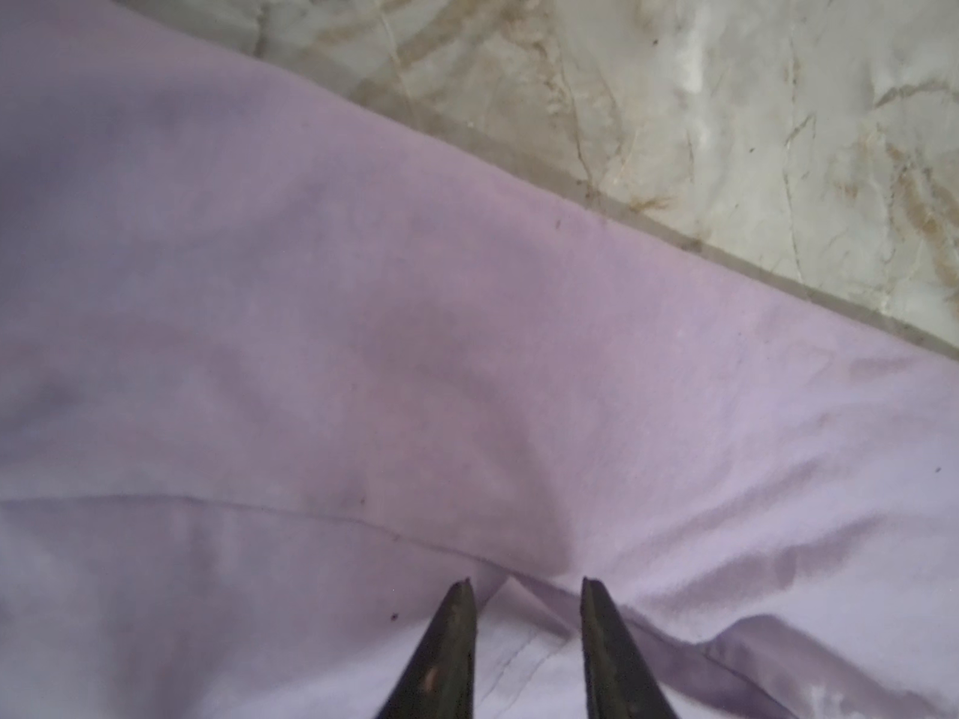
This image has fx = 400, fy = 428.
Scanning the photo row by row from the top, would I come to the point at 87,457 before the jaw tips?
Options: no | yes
yes

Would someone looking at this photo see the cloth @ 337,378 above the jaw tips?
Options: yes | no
yes

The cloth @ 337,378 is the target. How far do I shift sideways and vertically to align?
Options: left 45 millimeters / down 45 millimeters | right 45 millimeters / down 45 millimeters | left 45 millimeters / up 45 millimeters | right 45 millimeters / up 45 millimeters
left 45 millimeters / up 45 millimeters

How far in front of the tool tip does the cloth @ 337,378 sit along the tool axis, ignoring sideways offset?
24 millimeters.

